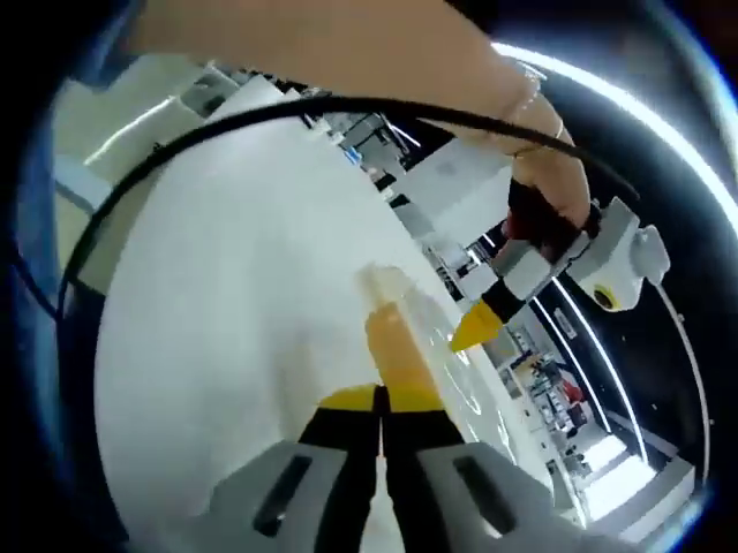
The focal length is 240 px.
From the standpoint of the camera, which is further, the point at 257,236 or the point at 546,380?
the point at 546,380

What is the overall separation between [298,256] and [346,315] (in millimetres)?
75

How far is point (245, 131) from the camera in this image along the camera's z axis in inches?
11.57

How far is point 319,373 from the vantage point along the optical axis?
6.02 inches

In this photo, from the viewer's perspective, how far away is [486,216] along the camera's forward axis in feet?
10.94

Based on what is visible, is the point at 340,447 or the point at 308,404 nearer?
the point at 340,447

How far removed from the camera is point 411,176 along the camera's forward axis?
3.49 metres

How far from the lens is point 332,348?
0.602ft

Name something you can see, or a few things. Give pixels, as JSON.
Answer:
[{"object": "yellow latch", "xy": [396, 347]}]

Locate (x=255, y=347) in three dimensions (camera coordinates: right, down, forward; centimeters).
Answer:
(-7.4, 3.9, 12.3)

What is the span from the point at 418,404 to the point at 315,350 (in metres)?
0.10

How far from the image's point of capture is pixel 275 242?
20.6 centimetres

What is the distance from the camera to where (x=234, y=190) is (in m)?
0.19

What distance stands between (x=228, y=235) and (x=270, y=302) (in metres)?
0.06

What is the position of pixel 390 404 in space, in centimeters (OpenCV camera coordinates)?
(0.3, 5.0, 8.8)

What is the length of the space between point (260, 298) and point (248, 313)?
0.061ft

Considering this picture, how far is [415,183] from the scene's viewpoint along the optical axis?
3.40m

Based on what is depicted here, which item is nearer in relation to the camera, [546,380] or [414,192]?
[414,192]
